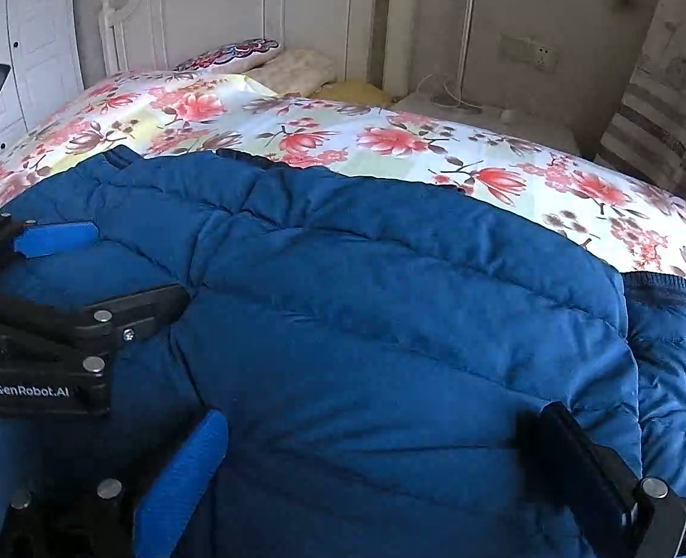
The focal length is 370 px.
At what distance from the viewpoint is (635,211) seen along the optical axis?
12.77 inches

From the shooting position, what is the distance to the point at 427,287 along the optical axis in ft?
0.494

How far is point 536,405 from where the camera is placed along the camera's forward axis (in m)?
0.115

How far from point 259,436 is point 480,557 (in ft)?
0.266

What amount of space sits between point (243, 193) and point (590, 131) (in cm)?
119.5

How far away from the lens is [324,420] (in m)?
0.116

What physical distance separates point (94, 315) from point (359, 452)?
0.350 feet

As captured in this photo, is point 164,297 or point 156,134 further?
point 156,134

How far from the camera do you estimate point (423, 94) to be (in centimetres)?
105.6

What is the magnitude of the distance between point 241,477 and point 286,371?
0.042 meters

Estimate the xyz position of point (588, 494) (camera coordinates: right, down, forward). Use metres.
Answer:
(0.061, 0.054, 0.066)

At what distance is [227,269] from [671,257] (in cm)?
40.5

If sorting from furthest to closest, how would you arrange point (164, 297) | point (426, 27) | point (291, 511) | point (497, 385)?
1. point (426, 27)
2. point (164, 297)
3. point (497, 385)
4. point (291, 511)

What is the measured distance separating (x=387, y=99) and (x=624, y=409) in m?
1.122

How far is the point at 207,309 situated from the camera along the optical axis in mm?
157

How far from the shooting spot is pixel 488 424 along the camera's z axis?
11.2cm

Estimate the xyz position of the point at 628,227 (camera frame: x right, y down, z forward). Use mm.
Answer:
(293, -61, 299)

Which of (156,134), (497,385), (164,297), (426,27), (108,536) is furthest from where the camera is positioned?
(426,27)

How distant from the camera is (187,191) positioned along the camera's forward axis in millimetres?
215

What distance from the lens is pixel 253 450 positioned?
0.367 ft

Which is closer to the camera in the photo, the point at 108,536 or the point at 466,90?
the point at 108,536

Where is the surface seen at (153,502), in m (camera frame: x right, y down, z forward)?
(-0.044, 0.048, 0.064)
